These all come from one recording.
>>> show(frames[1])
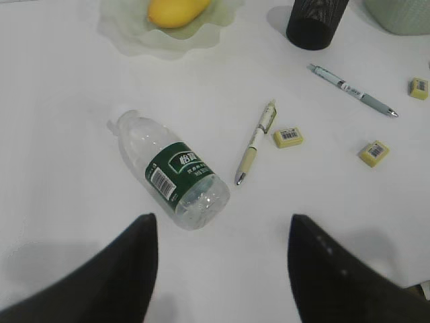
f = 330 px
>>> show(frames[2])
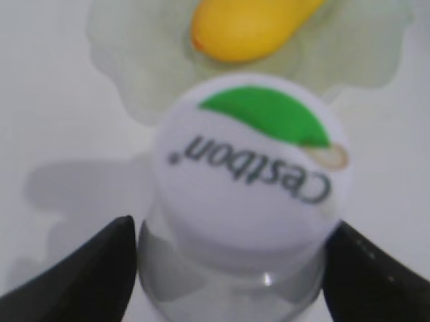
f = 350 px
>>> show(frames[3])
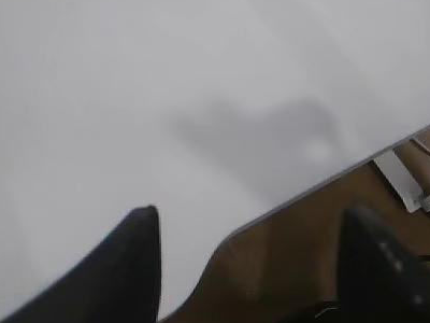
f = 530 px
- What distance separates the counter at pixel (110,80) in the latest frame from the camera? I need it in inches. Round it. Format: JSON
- {"estimate_in": 15}
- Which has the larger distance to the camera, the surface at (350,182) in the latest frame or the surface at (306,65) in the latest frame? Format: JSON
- {"estimate": "surface at (350,182) in the latest frame"}
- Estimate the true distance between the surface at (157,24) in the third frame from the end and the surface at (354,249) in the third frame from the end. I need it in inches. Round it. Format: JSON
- {"estimate_in": 17}
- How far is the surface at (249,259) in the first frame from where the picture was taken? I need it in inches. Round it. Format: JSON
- {"estimate_in": 14}
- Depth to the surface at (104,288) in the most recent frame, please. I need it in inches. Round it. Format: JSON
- {"estimate_in": 3}
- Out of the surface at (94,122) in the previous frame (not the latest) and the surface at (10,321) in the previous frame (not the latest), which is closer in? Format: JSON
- {"estimate": "surface at (10,321) in the previous frame (not the latest)"}
